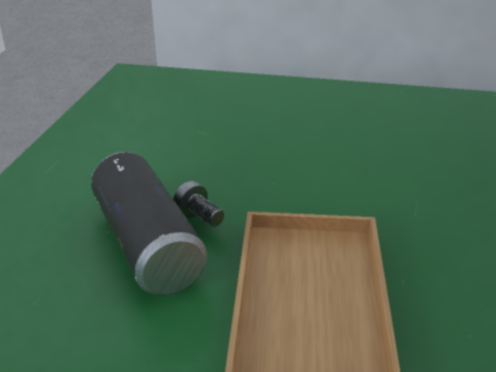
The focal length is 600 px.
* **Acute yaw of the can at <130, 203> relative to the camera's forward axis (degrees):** 26
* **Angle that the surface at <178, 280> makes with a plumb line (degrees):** 0
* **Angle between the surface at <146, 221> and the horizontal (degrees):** 19
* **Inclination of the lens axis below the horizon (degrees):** 33
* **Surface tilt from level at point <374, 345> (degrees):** 0
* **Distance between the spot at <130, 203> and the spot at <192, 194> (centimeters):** 7
